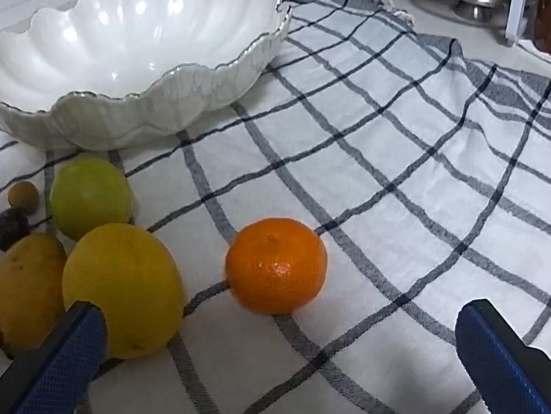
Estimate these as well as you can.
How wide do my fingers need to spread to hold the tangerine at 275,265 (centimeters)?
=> 4.6 centimetres
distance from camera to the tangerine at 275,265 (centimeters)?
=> 17.8 centimetres
